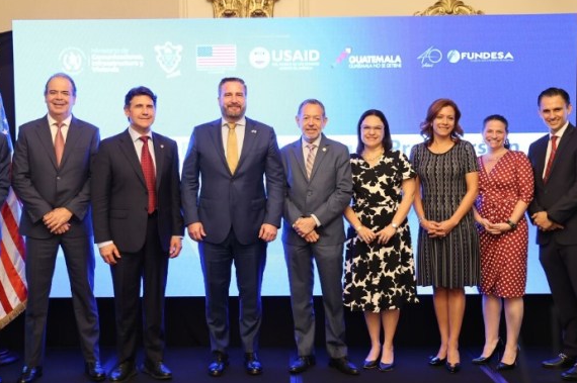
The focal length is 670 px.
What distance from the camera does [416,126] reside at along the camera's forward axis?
15.1ft

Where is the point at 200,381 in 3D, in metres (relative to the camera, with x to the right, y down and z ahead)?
(-0.50, 1.08, 3.79)

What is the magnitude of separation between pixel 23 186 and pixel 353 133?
216cm

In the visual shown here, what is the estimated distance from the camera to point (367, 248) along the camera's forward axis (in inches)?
154

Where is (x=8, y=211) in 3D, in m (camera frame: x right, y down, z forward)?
(-1.75, 0.13, 4.15)

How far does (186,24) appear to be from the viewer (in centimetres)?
453

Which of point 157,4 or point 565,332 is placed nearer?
point 565,332

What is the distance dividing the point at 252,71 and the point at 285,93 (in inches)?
10.8

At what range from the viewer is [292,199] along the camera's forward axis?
12.8ft

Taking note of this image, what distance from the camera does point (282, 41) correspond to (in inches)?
179

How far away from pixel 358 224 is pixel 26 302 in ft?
6.45

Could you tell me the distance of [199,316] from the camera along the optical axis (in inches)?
187

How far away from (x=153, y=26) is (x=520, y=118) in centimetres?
258

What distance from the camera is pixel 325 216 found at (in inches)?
150

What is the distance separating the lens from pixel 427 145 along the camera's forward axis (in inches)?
158

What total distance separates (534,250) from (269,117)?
2.01 m

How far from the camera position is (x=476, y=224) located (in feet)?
13.2

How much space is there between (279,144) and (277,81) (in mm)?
432

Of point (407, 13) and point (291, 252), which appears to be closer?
point (291, 252)

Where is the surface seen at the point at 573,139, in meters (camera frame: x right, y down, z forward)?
(1.66, -0.30, 3.93)
